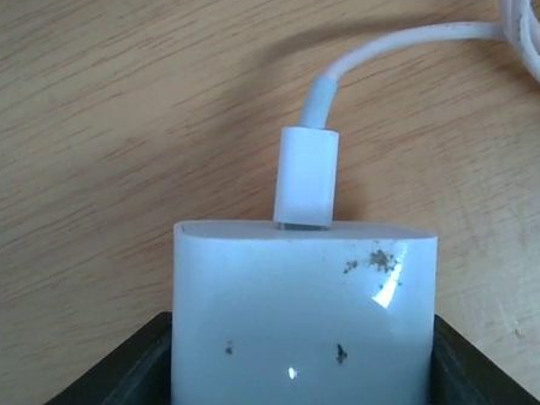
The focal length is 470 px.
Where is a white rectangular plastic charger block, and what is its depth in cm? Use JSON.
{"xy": [303, 340], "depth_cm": 7.0}
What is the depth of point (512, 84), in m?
0.10
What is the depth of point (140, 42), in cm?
9.8
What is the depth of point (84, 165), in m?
0.10
